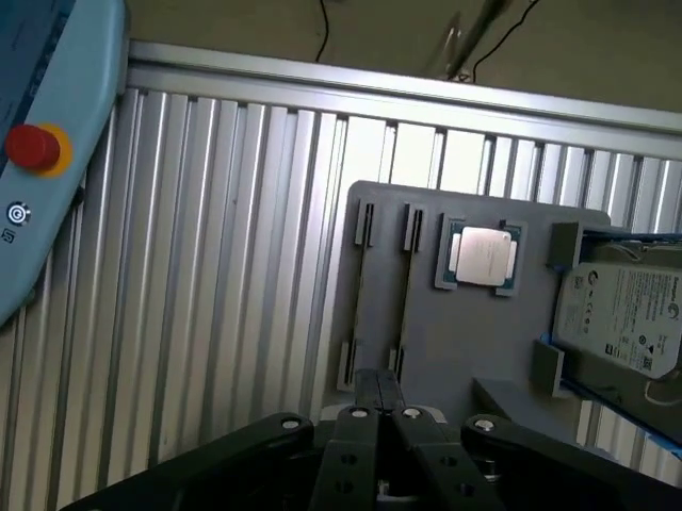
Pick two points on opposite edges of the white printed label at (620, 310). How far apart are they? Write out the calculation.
Actual span ≈ 6.0 cm
Endpoints: (613, 362), (627, 265)
Span in pixels = √((627 − 613)² + (362 − 265)²) = 98 px
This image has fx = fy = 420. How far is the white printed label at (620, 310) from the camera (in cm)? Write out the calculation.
Distance from the camera = focal length × actual span ÷ span in pixels = 420 × 6.0 ÷ 98 = 25.7 cm
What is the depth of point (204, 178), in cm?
33.4
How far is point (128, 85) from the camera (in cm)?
33.1
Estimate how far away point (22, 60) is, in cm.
28.5
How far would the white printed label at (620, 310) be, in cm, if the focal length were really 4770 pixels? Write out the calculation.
Distance from the camera = focal length × actual span ÷ span in pixels = 4770 × 6.0 ÷ 98 = 292.0 cm
